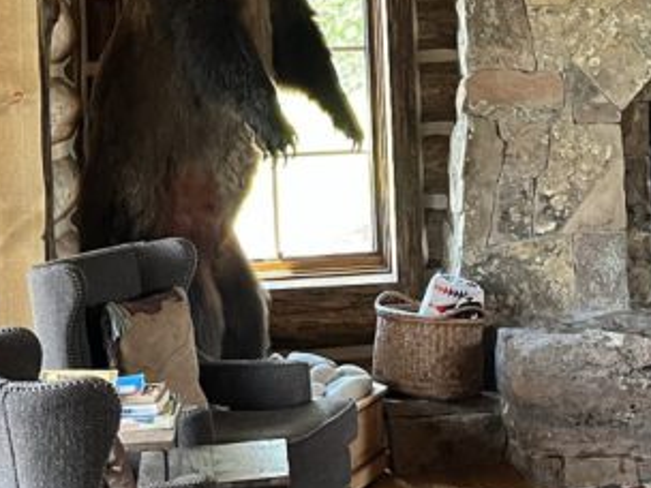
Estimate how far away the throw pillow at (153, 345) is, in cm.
395.7
